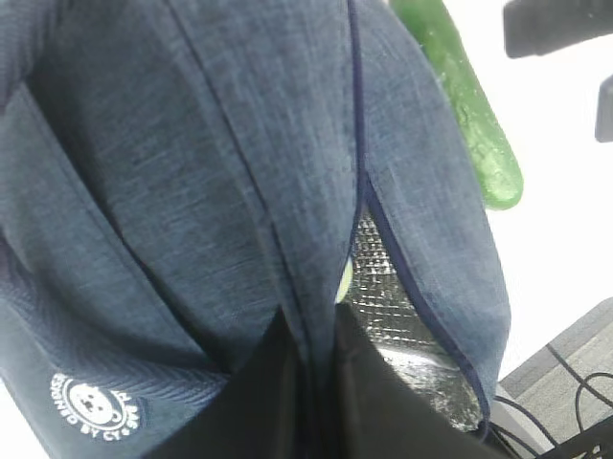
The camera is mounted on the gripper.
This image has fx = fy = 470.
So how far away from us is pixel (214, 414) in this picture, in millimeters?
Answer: about 72 millimeters
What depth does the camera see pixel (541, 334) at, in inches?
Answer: about 15.3 inches
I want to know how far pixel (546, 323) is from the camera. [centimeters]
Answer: about 38.8 centimeters
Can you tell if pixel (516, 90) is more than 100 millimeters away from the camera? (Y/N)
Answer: Y
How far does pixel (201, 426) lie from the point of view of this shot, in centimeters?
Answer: about 6.9 centimeters
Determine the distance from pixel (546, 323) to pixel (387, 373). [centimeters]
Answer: about 35.6 centimeters
